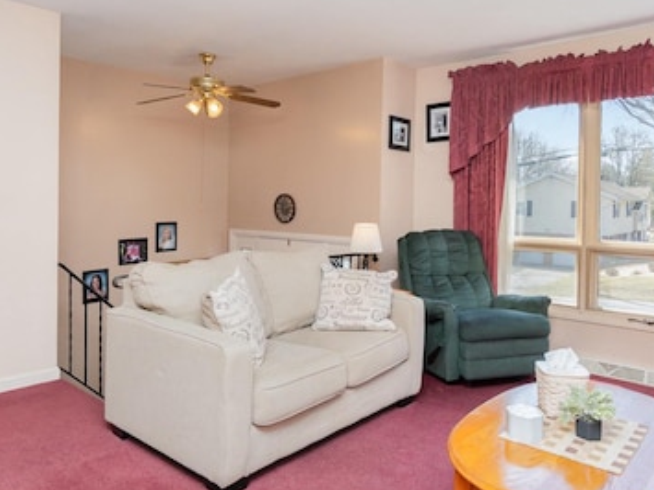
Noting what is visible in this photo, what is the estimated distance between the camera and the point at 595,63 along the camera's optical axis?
3886 millimetres

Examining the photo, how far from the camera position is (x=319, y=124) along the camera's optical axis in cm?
514

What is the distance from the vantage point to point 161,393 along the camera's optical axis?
2.59 m

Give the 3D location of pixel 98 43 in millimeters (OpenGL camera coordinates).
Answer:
(-1854, 1641, -4270)

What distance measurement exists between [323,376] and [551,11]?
107 inches

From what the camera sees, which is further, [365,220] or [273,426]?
[365,220]

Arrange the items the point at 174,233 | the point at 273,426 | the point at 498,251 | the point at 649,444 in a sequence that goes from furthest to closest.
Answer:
the point at 174,233
the point at 498,251
the point at 273,426
the point at 649,444

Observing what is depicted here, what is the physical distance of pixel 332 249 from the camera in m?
5.04

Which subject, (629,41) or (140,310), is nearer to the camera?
(140,310)

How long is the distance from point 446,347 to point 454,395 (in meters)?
0.30

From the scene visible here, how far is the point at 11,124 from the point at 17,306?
1.16 metres

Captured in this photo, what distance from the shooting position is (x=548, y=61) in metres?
4.10

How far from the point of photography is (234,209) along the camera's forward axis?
6088 mm

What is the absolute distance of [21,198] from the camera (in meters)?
3.46

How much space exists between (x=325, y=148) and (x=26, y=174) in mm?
2555

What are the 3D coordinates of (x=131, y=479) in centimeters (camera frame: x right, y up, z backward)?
(-86, -102, -249)

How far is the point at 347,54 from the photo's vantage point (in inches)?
178

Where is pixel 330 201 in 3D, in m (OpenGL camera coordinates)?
(0.03, 0.42, -5.07)

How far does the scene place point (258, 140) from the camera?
5.75 meters

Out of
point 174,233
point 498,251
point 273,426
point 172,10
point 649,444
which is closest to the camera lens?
point 649,444

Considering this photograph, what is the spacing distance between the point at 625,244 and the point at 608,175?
0.52m

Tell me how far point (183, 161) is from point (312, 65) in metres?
1.79

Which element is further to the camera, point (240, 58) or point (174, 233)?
point (174, 233)
